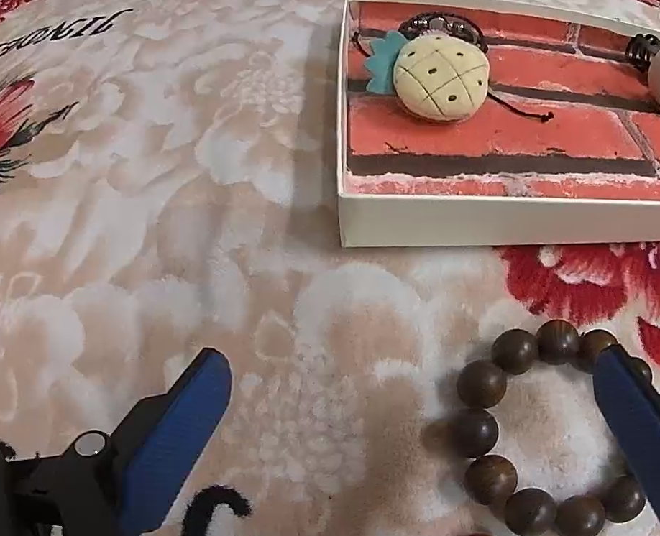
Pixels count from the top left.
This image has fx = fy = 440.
Q: Estimate the camera's range to the spot at pixel x=345, y=49. Measure in centimeters.
A: roughly 26.3 centimeters
Q: Estimate the camera's range to the spot at pixel x=372, y=202. Measure in centimeters.
A: roughly 17.6 centimeters
Q: Estimate the camera's range to the spot at pixel x=44, y=279. Measure in centimeters.
A: roughly 20.4 centimeters
Q: Estimate the camera's range to the spot at pixel x=538, y=527. Measure in centimeters.
A: roughly 12.4 centimeters
Q: Estimate the camera's range to the spot at pixel x=287, y=29. Measure in centimeters.
A: roughly 33.3 centimeters
